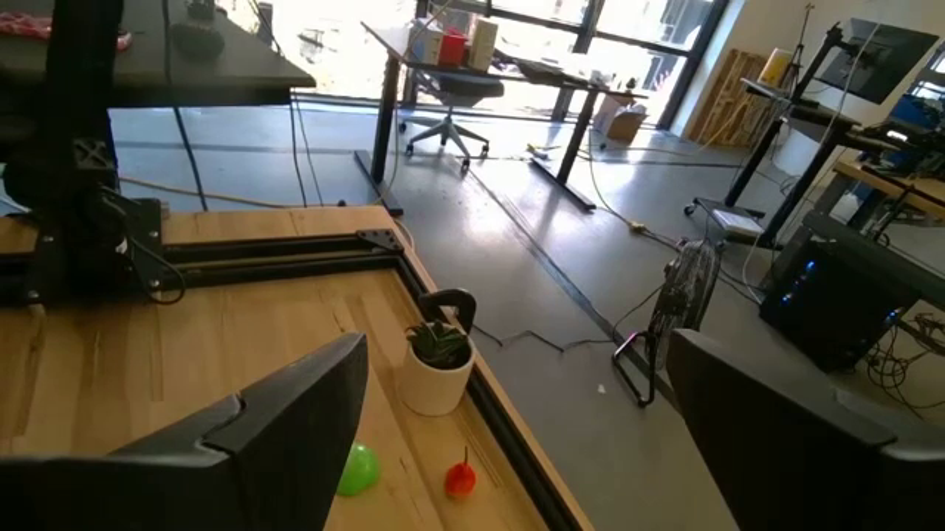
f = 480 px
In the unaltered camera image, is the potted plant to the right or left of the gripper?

Left

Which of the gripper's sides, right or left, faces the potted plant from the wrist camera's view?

Left

